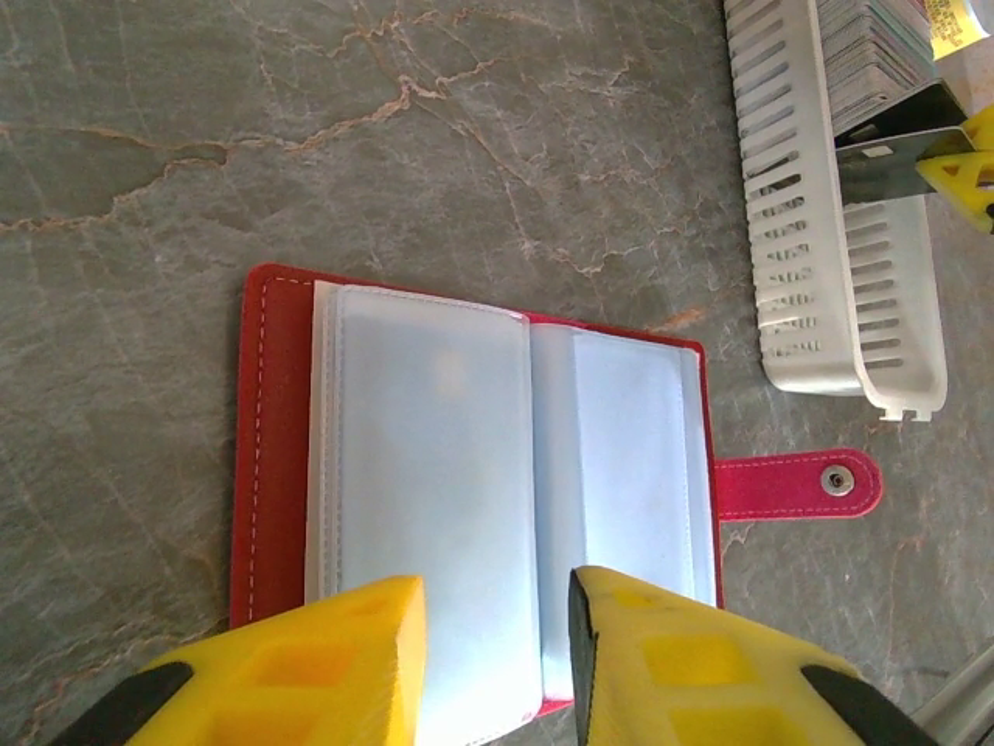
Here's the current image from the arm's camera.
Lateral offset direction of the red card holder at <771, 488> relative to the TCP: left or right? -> right
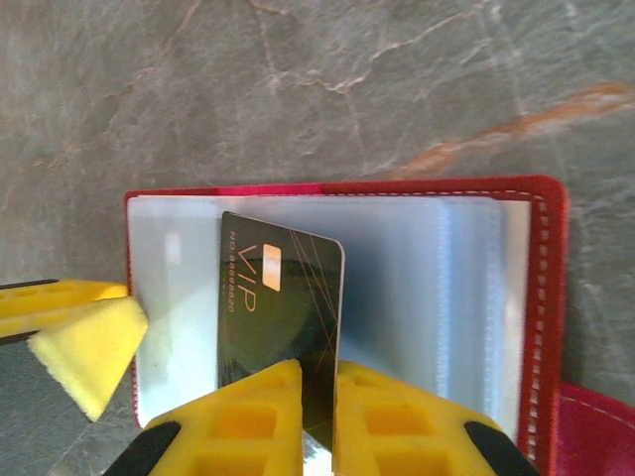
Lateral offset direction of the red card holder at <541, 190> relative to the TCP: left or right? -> right
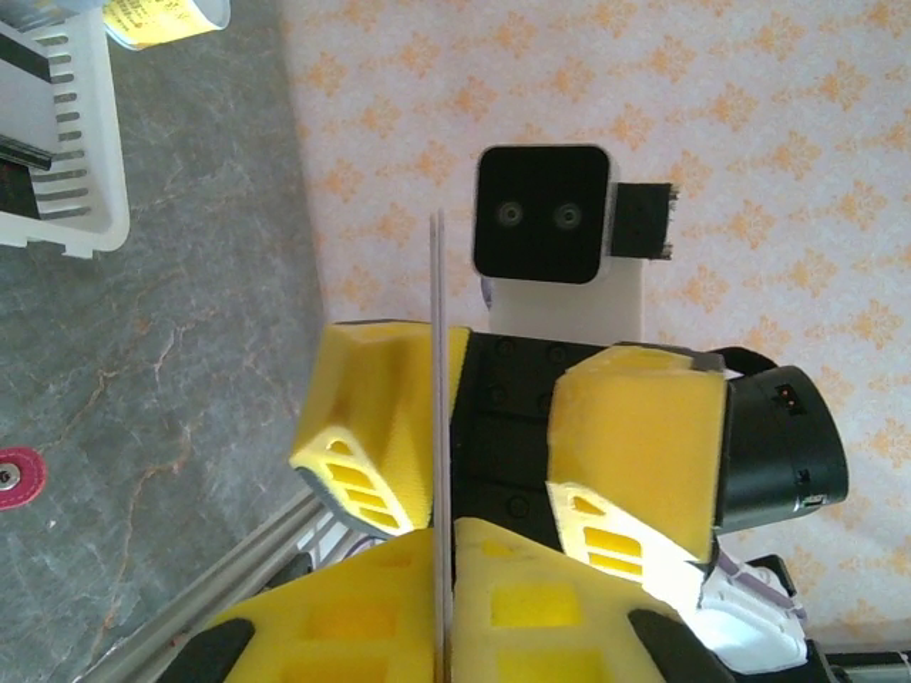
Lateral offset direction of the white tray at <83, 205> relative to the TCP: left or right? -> left
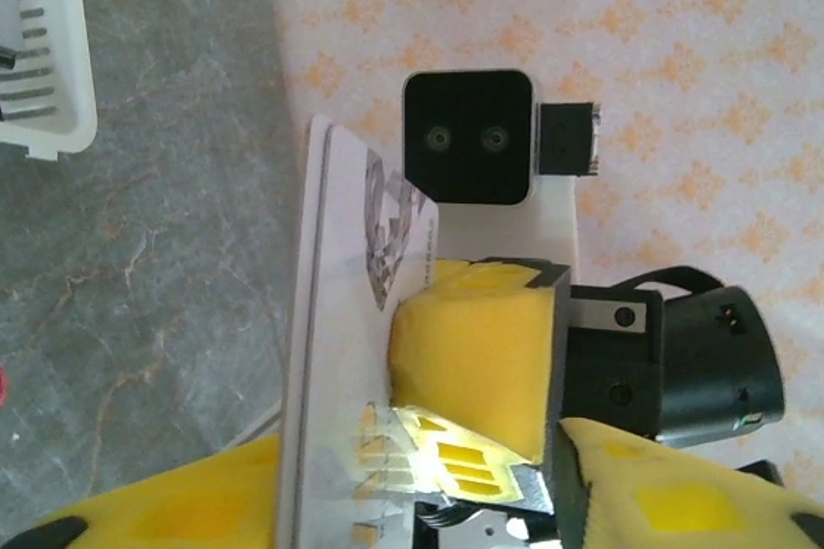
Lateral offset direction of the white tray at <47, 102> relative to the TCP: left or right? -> left
